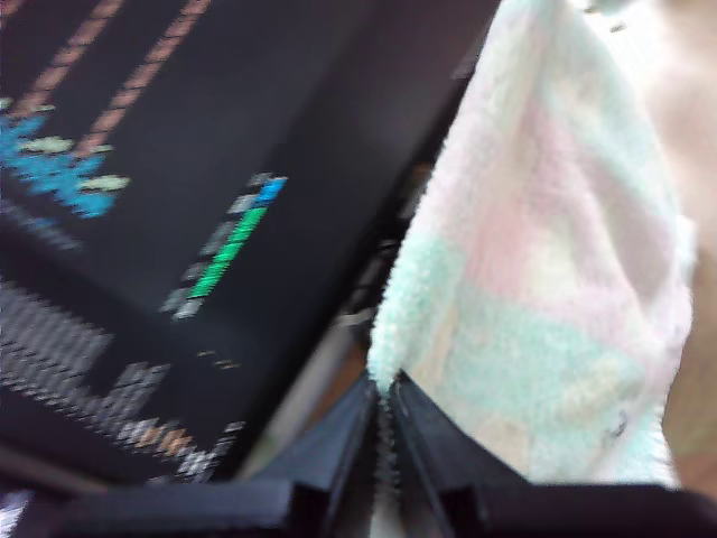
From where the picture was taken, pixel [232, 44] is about 306 millimetres away.
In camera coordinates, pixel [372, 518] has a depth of 118 millimetres.
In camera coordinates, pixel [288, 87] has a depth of 324 millimetres.
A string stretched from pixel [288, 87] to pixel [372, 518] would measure 276 millimetres.
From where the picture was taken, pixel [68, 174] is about 270 millimetres away.
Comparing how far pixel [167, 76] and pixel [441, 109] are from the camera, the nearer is pixel [167, 76].
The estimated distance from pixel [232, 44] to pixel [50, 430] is 244 millimetres.
